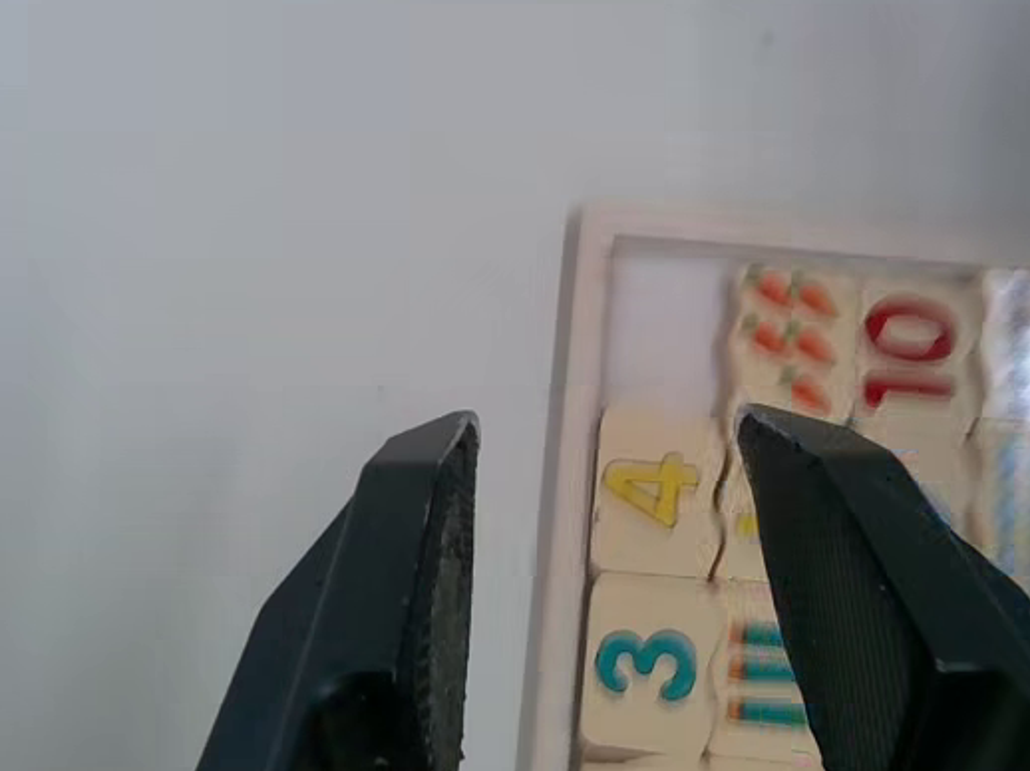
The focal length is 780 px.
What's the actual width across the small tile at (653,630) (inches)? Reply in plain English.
The true width of the small tile at (653,630) is 1.0 in.
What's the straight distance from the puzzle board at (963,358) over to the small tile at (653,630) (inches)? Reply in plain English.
The vector from the puzzle board at (963,358) to the small tile at (653,630) has a length of 3.8 in.
